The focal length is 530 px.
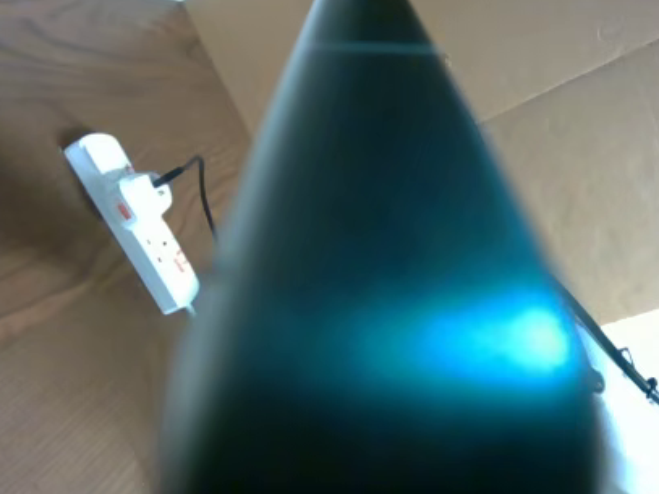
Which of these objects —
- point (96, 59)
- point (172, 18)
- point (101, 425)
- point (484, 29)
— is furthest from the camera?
point (172, 18)

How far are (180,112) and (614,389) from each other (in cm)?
68.2

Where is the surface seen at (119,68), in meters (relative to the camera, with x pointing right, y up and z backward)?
(-0.272, 0.231, -0.690)

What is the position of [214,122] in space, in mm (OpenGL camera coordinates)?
(-187, 203, -869)

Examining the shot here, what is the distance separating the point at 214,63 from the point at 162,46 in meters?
0.143

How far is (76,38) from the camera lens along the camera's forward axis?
0.639m

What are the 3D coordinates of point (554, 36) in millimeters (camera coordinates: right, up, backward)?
(335, 314, -774)

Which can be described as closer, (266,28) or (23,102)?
(23,102)

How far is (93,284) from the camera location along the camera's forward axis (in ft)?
1.702

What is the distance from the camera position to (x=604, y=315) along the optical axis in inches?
34.90

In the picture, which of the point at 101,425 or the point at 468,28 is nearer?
the point at 101,425

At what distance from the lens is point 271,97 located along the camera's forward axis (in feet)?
3.079

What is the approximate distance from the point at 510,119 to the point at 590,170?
15.0cm

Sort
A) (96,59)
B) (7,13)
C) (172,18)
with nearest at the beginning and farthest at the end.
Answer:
(7,13) < (96,59) < (172,18)

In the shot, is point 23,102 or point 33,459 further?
point 23,102

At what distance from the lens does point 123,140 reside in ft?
2.114

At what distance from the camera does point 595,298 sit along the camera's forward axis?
882 millimetres

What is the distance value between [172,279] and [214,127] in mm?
362

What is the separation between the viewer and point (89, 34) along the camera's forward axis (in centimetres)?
66.4

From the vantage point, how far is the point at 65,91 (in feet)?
1.923

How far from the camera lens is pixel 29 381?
0.424m

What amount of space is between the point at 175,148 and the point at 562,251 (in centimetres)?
63.8

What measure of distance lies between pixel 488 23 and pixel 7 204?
689 millimetres
